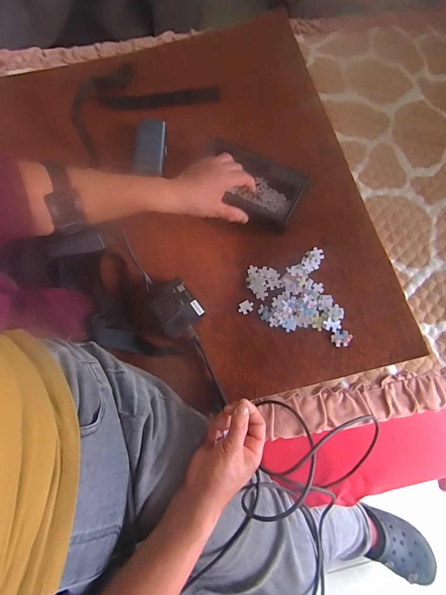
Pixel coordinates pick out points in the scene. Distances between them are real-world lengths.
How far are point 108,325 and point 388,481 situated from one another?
50.0 centimetres

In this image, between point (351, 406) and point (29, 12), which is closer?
point (351, 406)

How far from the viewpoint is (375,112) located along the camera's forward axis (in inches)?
23.91

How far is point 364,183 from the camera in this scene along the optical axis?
22.79 inches

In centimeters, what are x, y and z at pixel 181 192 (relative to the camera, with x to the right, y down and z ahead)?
(-5.9, -14.8, 43.1)

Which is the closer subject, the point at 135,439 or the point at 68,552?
the point at 68,552

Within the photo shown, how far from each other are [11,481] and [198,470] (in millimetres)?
208

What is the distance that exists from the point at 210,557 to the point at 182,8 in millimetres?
1341

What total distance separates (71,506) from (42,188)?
1.095 ft

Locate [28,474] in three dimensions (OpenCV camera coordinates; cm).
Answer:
(-15.6, 14.2, 24.5)

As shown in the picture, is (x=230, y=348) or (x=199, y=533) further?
(x=230, y=348)

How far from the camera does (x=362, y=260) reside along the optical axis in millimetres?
493

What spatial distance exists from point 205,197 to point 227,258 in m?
0.138

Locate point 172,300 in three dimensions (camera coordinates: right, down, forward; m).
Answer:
(-0.079, 0.004, 0.477)

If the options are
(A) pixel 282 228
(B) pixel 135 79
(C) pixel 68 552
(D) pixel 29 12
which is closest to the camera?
(C) pixel 68 552

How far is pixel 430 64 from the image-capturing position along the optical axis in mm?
633

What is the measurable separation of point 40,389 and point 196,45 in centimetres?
68.1

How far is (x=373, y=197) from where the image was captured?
1.873 ft

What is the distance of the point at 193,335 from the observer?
50.6cm

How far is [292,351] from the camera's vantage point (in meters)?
0.486

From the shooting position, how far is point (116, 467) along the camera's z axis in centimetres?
34.2

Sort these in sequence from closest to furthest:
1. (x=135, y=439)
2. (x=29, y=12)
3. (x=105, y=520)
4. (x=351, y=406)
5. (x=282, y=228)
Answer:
(x=105, y=520) → (x=135, y=439) → (x=351, y=406) → (x=282, y=228) → (x=29, y=12)

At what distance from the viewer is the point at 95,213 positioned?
39.7cm
